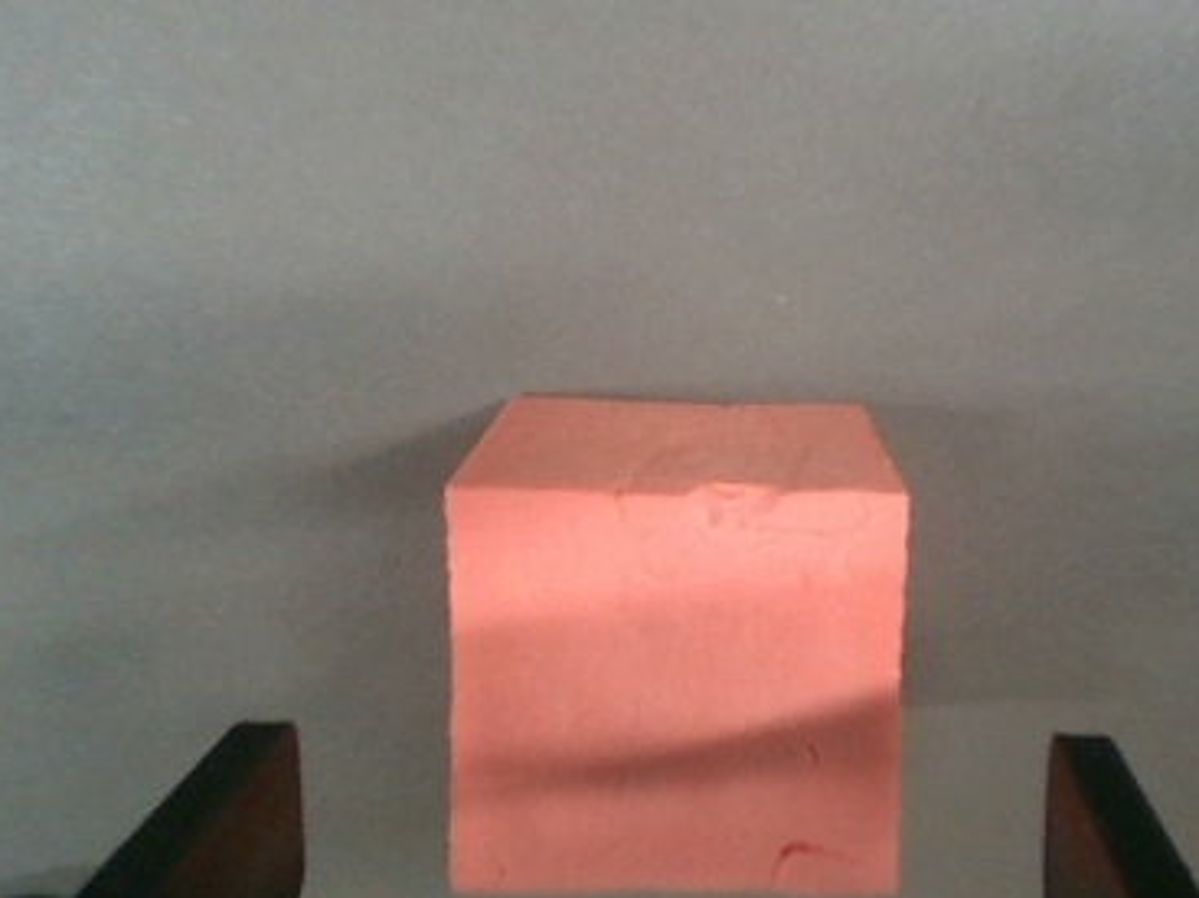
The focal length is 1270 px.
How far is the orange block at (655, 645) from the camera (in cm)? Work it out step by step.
Physical size ≈ 6.1 cm
Opposite edges: (451, 644), (898, 648)
Apparent size = √((898 − 451)² + (648 − 644)²) = 447 px
Depth = focal length × physical size ÷ apparent size = 1270 × 6.1 ÷ 447 = 17.3 cm
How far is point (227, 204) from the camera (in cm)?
21.5
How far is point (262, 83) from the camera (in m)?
0.21
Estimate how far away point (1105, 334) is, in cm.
22.4
